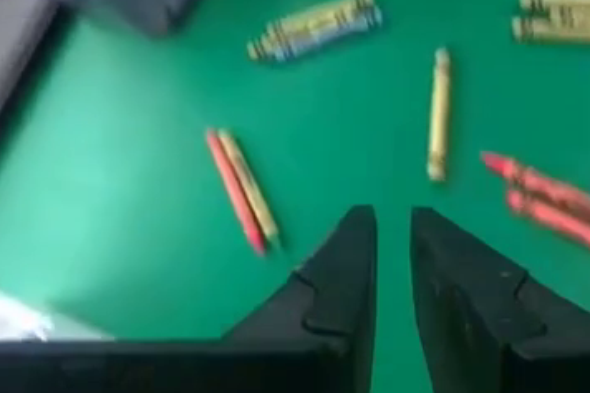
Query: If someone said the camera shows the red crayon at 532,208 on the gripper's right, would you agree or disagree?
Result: agree
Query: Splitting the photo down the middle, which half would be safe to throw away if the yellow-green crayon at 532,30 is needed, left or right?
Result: left
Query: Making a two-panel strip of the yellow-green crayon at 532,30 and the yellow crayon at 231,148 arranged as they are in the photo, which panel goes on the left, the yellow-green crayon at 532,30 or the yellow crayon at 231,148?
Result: the yellow crayon
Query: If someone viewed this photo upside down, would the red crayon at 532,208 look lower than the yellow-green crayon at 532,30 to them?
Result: no
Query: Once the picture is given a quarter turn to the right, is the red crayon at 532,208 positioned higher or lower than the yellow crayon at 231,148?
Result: lower
